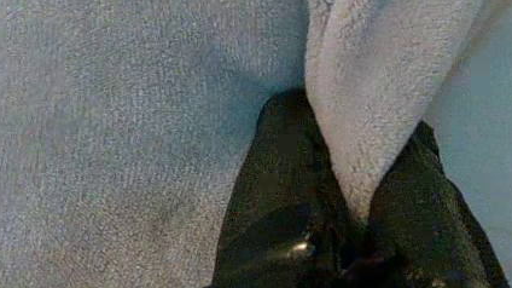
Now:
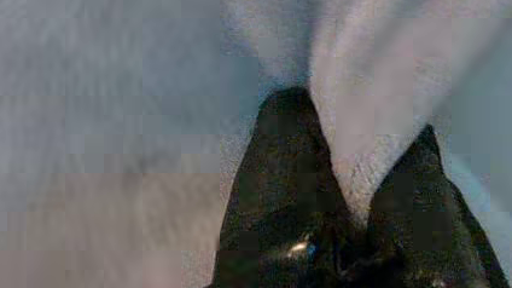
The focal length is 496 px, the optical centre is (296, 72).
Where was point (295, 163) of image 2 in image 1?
on the gripper
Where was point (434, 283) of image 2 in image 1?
on the gripper
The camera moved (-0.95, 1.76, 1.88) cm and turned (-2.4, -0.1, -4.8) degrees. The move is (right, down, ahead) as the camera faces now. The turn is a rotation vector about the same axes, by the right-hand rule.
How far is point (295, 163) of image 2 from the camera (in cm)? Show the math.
Match in image 1: it moves with the camera, so can't triangulate
Depth by eye ≈ 6.5 cm
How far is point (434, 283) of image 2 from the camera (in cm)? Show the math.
Match in image 1: it moves with the camera, so can't triangulate
Depth by eye ≈ 5.5 cm
